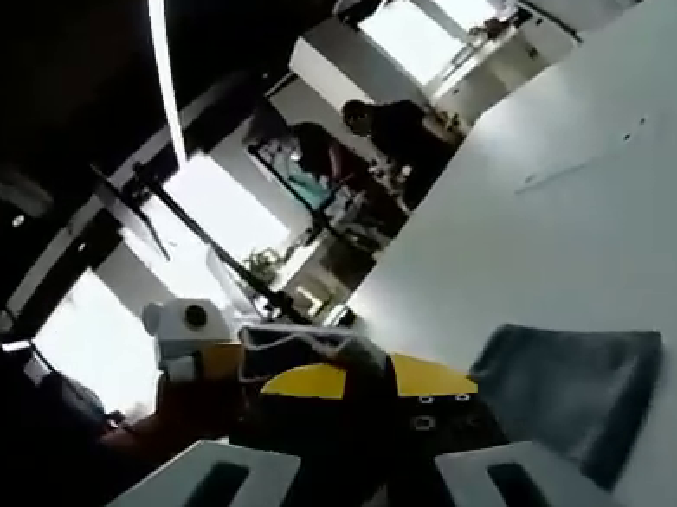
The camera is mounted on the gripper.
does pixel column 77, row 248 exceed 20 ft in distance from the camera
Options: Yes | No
No
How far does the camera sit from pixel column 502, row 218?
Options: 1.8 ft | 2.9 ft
1.8 ft
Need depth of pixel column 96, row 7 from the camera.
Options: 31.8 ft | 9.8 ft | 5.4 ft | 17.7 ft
5.4 ft
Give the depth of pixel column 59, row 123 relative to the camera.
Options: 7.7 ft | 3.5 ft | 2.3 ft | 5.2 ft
7.7 ft
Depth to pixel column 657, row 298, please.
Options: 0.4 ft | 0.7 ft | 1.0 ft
0.7 ft
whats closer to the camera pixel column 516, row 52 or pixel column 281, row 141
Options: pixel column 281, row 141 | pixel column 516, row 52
pixel column 281, row 141
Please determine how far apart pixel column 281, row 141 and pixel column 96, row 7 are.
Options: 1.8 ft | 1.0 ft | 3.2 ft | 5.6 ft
5.6 ft
